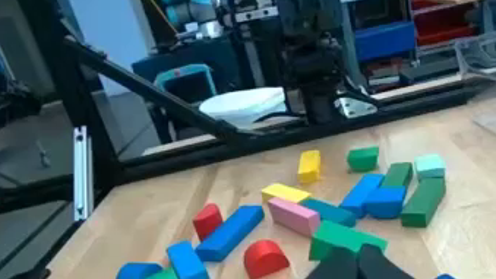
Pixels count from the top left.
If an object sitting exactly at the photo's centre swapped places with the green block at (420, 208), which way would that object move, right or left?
Right

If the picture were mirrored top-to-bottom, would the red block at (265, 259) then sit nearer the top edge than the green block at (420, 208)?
Yes

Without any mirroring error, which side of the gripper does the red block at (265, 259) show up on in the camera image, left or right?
Left

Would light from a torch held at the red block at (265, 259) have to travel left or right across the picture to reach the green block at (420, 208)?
Right

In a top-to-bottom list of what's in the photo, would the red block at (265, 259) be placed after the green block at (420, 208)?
Yes

